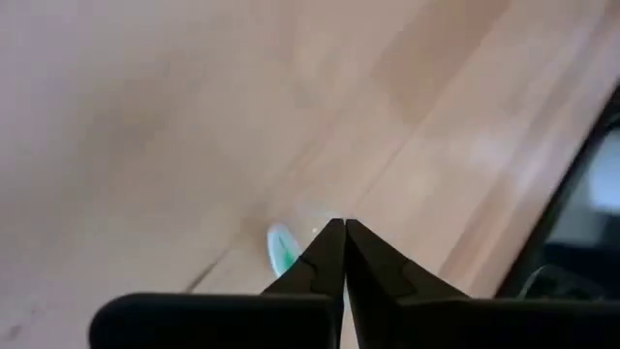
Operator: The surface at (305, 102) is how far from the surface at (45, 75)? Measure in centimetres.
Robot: 8.8 cm.
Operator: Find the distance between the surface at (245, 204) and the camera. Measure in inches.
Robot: 5.2 in.
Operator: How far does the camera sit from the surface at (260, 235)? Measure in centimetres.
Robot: 13.7 cm.
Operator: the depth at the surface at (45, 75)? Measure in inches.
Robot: 3.5 in.
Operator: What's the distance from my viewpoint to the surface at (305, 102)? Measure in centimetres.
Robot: 13.7 cm.
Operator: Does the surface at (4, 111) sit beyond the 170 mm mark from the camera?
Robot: No.
